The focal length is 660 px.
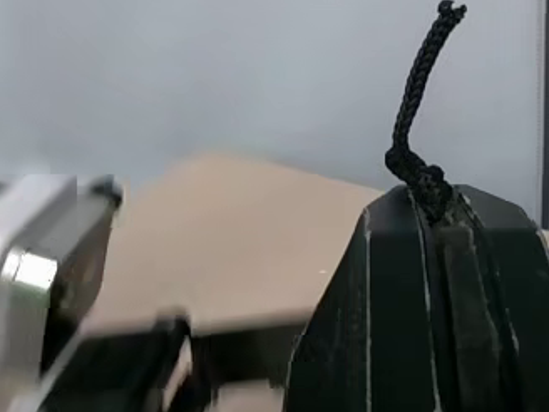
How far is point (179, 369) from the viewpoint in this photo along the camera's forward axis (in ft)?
0.695

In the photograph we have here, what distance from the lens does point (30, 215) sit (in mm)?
171

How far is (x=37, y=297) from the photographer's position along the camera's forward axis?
17.4 cm

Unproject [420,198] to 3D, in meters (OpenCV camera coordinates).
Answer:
(0.019, -0.001, 0.084)

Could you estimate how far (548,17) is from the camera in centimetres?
59.6

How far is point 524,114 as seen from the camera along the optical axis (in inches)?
26.16

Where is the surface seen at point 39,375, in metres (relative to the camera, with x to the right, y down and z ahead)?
(-0.063, 0.045, 0.190)

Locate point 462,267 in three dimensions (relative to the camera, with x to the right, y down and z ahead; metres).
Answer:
(0.020, 0.007, 0.070)

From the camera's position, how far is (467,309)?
6.6 cm

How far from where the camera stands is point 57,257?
17.4 centimetres

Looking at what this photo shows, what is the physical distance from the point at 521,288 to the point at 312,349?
2.2 centimetres

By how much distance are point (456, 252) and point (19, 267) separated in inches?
4.91

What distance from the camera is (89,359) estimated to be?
194 mm

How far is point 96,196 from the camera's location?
191 mm
